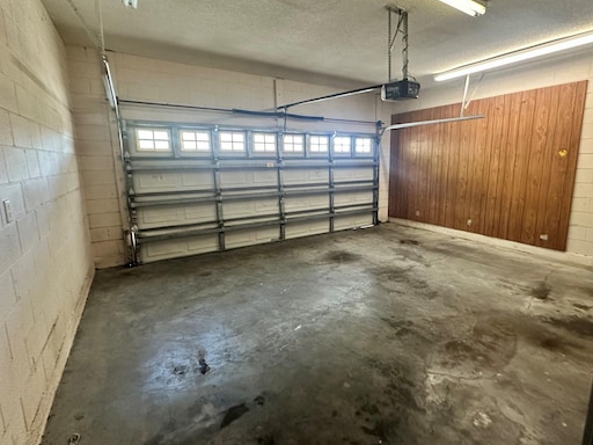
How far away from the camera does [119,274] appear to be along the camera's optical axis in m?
4.19

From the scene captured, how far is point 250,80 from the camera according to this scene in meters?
4.93

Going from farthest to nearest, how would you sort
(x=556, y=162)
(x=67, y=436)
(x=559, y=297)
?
1. (x=556, y=162)
2. (x=559, y=297)
3. (x=67, y=436)

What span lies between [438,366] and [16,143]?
3.09 meters

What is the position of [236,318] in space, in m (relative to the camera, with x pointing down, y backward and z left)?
(0.90, -2.86, 0.54)

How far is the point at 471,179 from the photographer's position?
5.02m

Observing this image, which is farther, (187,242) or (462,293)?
(187,242)

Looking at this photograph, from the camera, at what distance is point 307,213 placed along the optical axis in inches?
230

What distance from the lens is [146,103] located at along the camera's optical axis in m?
4.32

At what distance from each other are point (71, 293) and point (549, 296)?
480 centimetres

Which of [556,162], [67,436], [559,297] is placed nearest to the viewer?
[67,436]

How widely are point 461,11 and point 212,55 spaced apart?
10.7ft

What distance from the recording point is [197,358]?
2.31 meters

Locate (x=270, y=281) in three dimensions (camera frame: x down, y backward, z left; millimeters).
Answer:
(721, -3698, 299)

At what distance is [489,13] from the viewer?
268 centimetres

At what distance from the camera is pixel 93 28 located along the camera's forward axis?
341cm

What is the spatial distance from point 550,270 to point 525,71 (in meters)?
3.09

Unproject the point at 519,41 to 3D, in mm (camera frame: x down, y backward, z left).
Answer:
(-2300, -3266, -2830)

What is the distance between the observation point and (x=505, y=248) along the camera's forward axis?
459 cm

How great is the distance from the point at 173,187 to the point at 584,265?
20.3ft

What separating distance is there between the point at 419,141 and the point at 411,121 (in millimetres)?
505

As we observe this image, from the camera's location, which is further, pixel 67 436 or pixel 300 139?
pixel 300 139

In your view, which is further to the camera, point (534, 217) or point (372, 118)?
point (372, 118)
